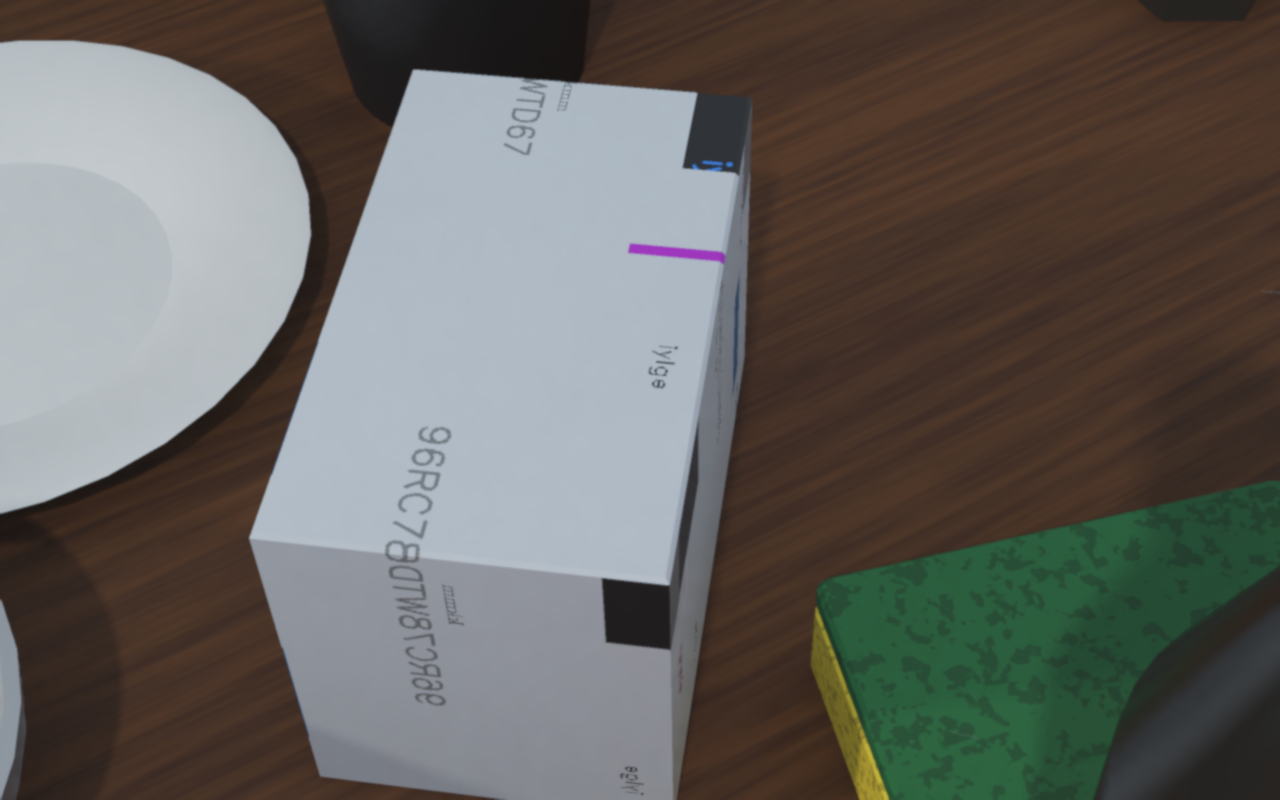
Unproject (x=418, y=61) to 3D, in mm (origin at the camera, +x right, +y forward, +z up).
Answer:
(-55, 470, 84)

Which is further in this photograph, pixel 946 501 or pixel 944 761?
pixel 946 501

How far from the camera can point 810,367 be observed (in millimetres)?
440

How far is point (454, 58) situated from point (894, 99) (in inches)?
4.62

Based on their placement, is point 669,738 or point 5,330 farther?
point 5,330

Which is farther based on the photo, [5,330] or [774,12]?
[774,12]

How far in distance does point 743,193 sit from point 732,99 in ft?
0.062

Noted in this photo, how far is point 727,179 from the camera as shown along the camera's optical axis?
36.5cm

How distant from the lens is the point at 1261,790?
0.621ft

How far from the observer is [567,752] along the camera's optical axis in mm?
350

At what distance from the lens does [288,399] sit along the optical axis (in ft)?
1.433

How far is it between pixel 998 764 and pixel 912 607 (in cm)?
3.6

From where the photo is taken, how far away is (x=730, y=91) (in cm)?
50.4

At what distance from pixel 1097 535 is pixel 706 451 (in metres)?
0.081

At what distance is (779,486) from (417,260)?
0.107 meters

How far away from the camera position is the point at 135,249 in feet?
1.522

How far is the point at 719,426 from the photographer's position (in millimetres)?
382

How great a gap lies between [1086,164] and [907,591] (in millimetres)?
165

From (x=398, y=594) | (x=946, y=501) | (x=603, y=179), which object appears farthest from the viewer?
(x=946, y=501)

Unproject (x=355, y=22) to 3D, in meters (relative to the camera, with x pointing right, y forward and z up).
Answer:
(-0.070, 0.468, 0.093)

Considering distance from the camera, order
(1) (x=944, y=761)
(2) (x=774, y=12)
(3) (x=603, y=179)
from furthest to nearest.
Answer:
(2) (x=774, y=12), (3) (x=603, y=179), (1) (x=944, y=761)

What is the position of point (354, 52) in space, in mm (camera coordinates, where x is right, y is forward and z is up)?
(-72, 481, 88)

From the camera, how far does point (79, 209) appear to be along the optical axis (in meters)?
0.474
